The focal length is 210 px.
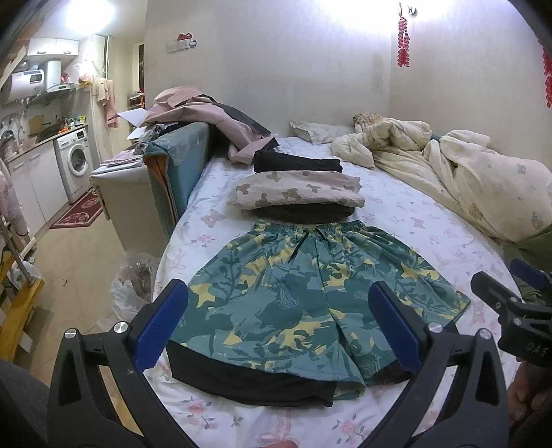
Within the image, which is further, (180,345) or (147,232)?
(147,232)

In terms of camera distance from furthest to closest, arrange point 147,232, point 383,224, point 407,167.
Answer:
point 407,167 > point 147,232 > point 383,224

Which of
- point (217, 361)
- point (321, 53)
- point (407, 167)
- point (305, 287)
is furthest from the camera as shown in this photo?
point (321, 53)

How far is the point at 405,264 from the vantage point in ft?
1.307

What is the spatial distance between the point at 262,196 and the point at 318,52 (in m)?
1.444

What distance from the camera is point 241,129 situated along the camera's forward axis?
2.877 feet

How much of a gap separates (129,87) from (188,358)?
352.6cm

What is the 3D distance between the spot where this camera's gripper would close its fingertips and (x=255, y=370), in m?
0.175

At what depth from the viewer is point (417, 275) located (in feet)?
1.185

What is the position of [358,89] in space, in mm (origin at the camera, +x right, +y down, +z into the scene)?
(680, -1076, 1397)

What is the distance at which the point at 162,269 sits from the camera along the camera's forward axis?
1.271 ft

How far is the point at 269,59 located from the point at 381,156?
103.8 centimetres

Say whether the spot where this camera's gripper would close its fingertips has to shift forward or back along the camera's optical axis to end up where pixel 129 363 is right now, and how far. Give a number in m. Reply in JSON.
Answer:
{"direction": "back", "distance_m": 0.084}

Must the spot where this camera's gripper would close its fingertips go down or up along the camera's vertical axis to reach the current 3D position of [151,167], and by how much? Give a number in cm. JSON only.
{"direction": "up", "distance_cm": 15.7}

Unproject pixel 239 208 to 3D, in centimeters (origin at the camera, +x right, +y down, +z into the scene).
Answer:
(-9.8, -3.6, 57.1)

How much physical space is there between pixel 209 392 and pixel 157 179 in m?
0.434

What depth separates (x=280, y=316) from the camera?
295mm

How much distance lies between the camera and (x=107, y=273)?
88.5cm

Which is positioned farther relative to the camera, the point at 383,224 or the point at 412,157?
the point at 412,157

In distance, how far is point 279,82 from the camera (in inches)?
51.57

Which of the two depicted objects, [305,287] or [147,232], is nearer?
[305,287]

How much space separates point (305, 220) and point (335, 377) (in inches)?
15.25

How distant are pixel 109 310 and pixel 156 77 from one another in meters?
1.524

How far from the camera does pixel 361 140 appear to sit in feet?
3.232

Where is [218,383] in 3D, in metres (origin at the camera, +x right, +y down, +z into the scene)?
(-0.070, 0.197, 0.197)

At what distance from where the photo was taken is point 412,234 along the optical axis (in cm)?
49.4

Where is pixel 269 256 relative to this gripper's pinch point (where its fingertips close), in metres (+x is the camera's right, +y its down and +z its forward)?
(-0.011, 0.032, 0.279)
